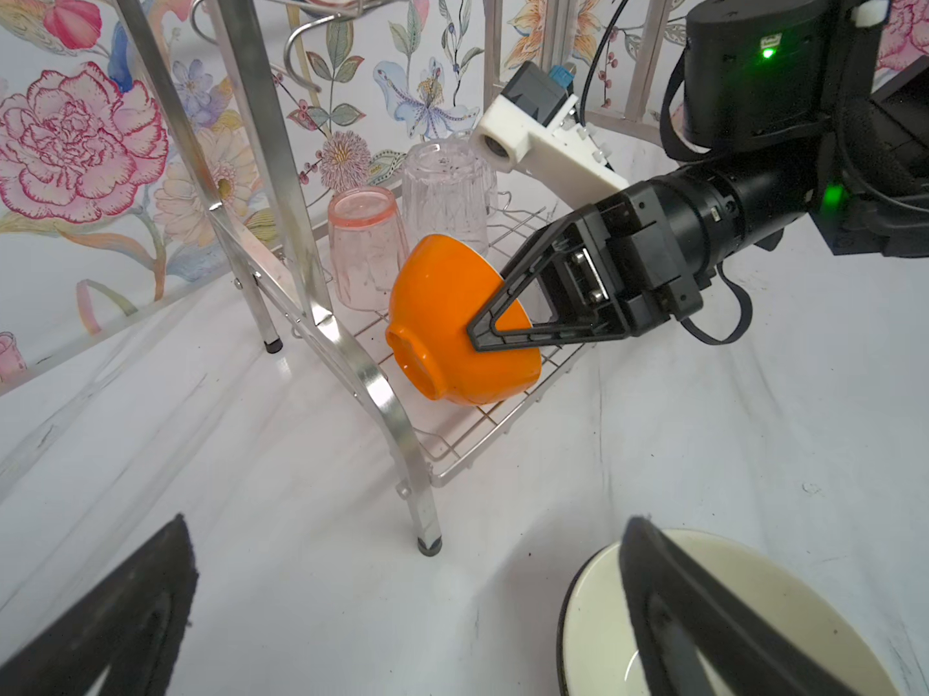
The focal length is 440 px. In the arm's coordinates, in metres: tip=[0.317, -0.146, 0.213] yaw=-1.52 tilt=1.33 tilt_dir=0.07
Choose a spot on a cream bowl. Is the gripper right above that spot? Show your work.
Cream bowl: pixel (598, 625)
Going straight down, the gripper lands: below the picture
Error right in the picture ≈ 0.082 m
Error up in the picture ≈ 0.027 m
Picture right, in the arm's axes = (cos(yaw), sin(yaw)) = (cos(-1.52), sin(-1.52)) = (0.051, -0.999)
Picture up, in the arm's axes = (-sin(yaw), cos(yaw)) = (0.999, 0.051)
Move = error right × picture right + error up × picture up = 0.082 × (0.051, -0.999) + 0.027 × (0.999, 0.051) = (0.031, -0.081) m
Goal = tip + move = (0.317, -0.146) + (0.031, -0.081) = (0.348, -0.227) m
Length of the move = √(0.031² + (-0.081)²) = 0.087 m
Lined up (within 0.02 m)? 0.087 ≥ 0.02, so no
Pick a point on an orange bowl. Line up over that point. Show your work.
Orange bowl: pixel (438, 310)
Going straight down, the gripper lands: below the picture
Error right in the picture ≈ 0.015 m
Error up in the picture ≈ 0.150 m
Picture right, in the arm's axes = (cos(yaw), sin(yaw)) = (cos(-1.52), sin(-1.52)) = (0.051, -0.999)
Picture up, in the arm's axes = (-sin(yaw), cos(yaw)) = (0.999, 0.051)
Move = error right × picture right + error up × picture up = 0.015 × (0.051, -0.999) + 0.150 × (0.999, 0.051) = (0.151, -0.007) m
Goal = tip + move = (0.317, -0.146) + (0.151, -0.007) = (0.468, -0.153) m
Length of the move = √(0.151² + (-0.007)²) = 0.151 m
Already lined up (within 0.02 m)? 0.151 ≥ 0.02, so no
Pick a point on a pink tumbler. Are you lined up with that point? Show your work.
Pink tumbler: pixel (367, 249)
Going straight down, the gripper lands: below the picture
Error right in the picture ≈ -0.036 m
Error up in the picture ≈ 0.247 m
Picture right, in the arm's axes = (cos(yaw), sin(yaw)) = (cos(-1.52), sin(-1.52)) = (0.051, -0.999)
Picture up, in the arm's axes = (-sin(yaw), cos(yaw)) = (0.999, 0.051)
Move = error right × picture right + error up × picture up = -0.036 × (0.051, -0.999) + 0.247 × (0.999, 0.051) = (0.245, 0.049) m
Goal = tip + move = (0.317, -0.146) + (0.245, 0.049) = (0.562, -0.097) m
Length of the move = √(0.245² + 0.049²) = 0.250 m
Lined up (within 0.02 m)? 0.250 ≥ 0.02, so no
